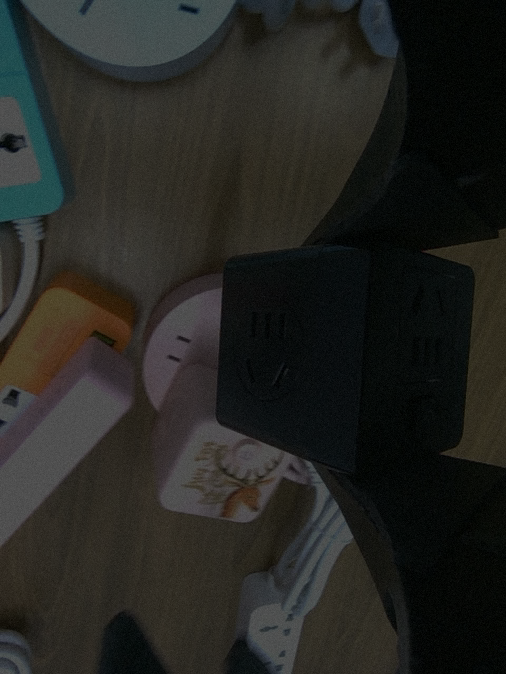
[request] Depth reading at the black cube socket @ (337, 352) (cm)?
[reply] approximately 10.4 cm
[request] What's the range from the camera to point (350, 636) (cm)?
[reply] approximately 44.1 cm
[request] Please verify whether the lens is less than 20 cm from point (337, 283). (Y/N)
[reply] Y
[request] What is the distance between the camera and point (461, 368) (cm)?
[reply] approximately 12.8 cm
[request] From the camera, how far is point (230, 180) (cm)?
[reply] approximately 23.0 cm
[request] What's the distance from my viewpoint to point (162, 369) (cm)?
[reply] approximately 23.2 cm
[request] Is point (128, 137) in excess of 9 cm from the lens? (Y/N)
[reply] Y
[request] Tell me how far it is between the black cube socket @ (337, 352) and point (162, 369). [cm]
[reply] approximately 14.8 cm
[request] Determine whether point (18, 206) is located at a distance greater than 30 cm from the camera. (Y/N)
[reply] N
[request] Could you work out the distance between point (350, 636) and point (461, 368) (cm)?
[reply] approximately 44.4 cm
